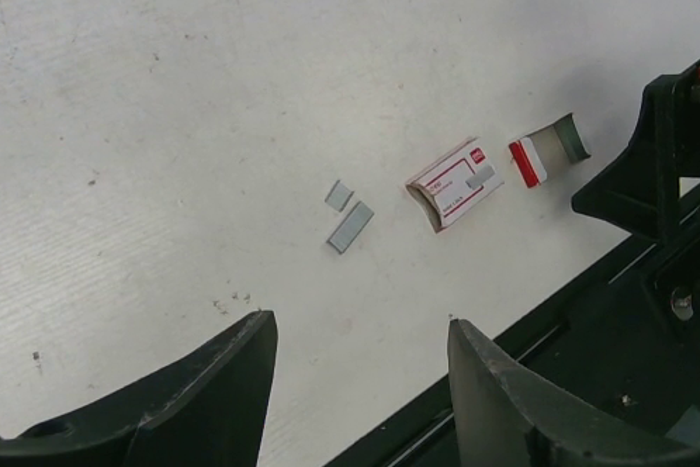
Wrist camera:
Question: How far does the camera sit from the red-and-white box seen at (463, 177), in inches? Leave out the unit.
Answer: 15.5

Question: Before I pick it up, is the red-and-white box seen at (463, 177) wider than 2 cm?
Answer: yes

